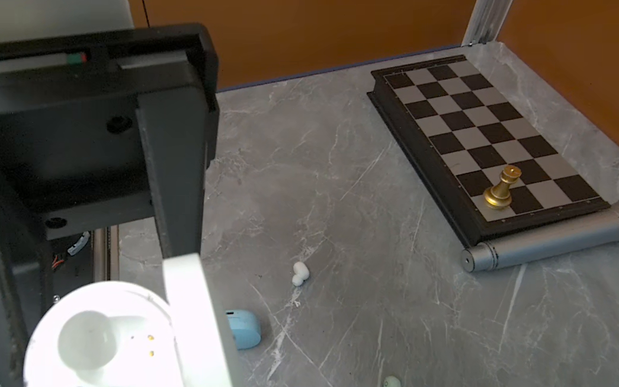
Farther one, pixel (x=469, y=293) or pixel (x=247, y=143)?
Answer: Pixel (x=247, y=143).
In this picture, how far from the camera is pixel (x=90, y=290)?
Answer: About 0.092 m.
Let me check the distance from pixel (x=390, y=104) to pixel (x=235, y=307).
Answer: About 0.376 m.
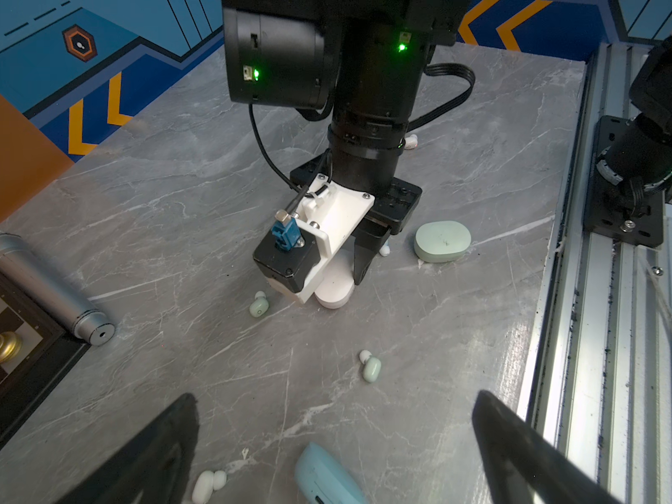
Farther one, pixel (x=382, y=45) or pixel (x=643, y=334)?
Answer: Pixel (x=643, y=334).
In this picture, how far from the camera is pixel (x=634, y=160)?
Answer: About 0.318 m.
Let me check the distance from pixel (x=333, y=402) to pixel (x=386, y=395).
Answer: About 0.050 m.
